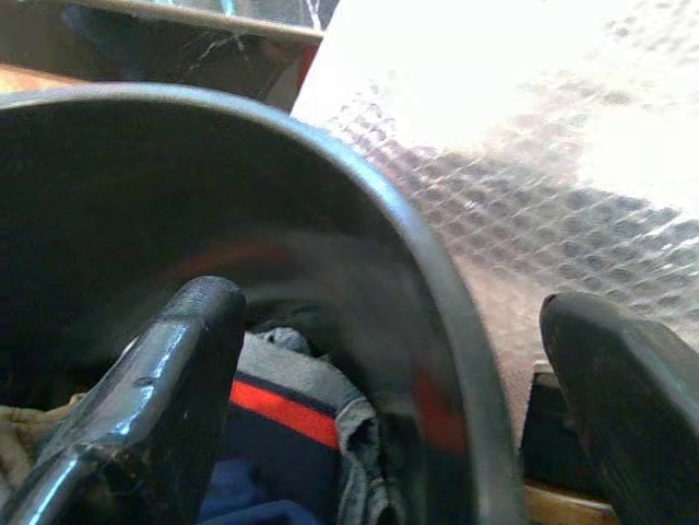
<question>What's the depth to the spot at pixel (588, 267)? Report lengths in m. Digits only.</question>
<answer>0.148</answer>
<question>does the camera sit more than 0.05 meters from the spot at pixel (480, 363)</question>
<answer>Yes.</answer>
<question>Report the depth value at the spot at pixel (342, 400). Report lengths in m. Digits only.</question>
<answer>0.245</answer>
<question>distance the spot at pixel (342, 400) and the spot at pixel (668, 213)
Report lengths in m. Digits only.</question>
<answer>0.177</answer>
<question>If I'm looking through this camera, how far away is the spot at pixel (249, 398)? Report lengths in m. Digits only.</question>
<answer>0.265</answer>
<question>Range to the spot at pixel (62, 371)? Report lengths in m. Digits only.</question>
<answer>0.283</answer>
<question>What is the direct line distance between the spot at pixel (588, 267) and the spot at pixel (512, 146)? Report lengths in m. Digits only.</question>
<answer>0.048</answer>
